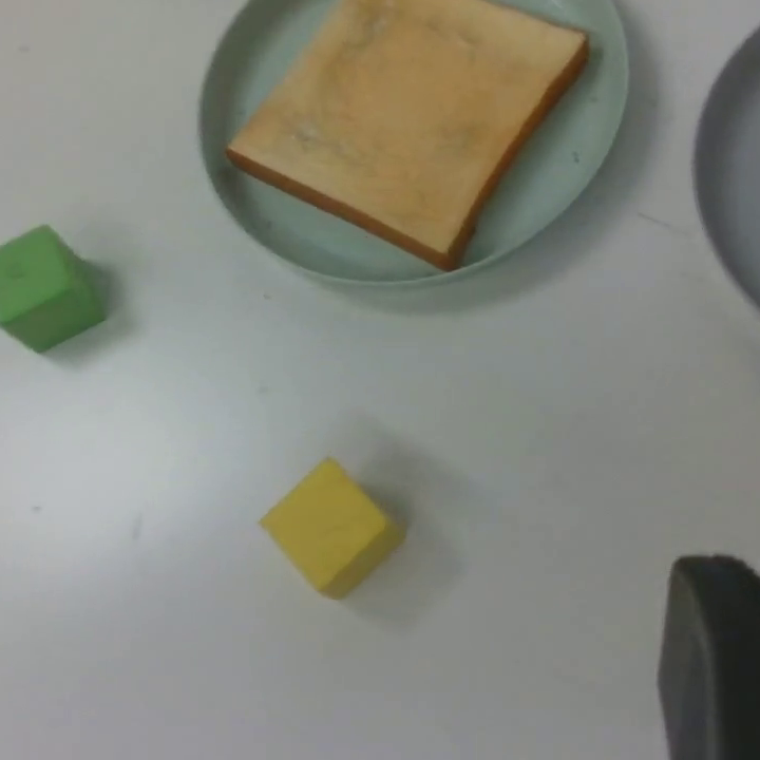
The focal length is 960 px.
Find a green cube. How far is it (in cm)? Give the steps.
Position in the image: (48, 307)
Edge pixels: (13, 240), (65, 340)
Size in pixels = √((65 - 13)² + (340 - 240)²) = 113 px
True size ≈ 4.7 cm
Distance from the camera = focal length × true size / size in pixels = 960 × 4.7 / 113 = 39.9 cm
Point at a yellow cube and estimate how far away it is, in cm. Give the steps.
Position in the image: (329, 526)
Edge pixels: (293, 490), (371, 571)
Size in pixels = √((371 - 293)² + (571 - 490)²) = 112 px
True size ≈ 4.2 cm
Distance from the camera = focal length × true size / size in pixels = 960 × 4.2 / 112 = 36.0 cm
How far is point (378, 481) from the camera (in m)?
0.378
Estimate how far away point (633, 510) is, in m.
0.355
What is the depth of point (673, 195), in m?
0.395
